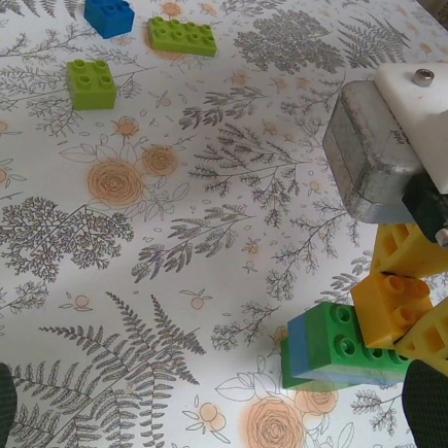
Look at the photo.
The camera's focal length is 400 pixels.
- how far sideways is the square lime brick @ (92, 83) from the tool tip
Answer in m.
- left by 0.084 meters
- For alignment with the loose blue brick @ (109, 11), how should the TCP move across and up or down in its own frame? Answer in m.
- left by 0.081 meters / up by 0.094 meters
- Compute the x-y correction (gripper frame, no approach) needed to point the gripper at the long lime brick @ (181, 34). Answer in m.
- left by 0.020 meters / up by 0.076 meters
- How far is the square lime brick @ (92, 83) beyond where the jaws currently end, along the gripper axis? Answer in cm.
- 25.1 centimeters
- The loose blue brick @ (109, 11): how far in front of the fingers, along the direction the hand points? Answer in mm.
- 320 millimeters
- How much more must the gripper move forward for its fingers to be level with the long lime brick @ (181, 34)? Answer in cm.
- 34.7 centimeters
